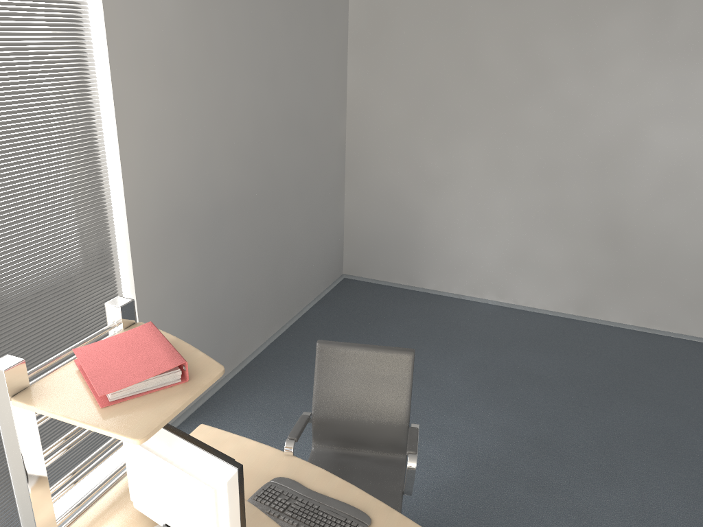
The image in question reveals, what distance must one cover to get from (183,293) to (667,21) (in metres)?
4.15

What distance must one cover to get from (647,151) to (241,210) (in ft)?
11.0

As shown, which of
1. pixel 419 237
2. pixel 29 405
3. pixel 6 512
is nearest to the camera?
pixel 29 405

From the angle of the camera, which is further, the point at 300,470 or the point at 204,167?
the point at 204,167

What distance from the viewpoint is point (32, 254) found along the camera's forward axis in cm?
288

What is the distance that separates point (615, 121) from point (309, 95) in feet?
8.41

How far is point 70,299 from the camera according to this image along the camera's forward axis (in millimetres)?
3134

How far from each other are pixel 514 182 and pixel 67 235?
387cm

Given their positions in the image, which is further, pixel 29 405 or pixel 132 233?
pixel 132 233

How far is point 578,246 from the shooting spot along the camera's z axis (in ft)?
18.1

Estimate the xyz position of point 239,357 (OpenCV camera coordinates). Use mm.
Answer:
(-872, 728, 4729)

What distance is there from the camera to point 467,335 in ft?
17.5

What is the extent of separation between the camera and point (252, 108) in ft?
14.2

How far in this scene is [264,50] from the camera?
4363 millimetres

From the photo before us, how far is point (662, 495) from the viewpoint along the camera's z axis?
3.55 meters

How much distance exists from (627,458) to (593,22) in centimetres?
334

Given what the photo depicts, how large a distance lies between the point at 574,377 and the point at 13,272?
3.92 m

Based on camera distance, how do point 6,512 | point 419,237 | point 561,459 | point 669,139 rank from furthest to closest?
point 419,237 → point 669,139 → point 561,459 → point 6,512

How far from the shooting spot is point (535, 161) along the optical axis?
541 cm

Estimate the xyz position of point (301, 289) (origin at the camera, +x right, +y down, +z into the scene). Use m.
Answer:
(-0.46, 0.24, 5.61)

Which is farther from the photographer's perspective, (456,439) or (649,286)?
(649,286)

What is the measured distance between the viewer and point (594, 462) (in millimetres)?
3803

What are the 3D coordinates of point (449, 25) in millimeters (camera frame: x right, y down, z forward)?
(853, -2074, 5308)
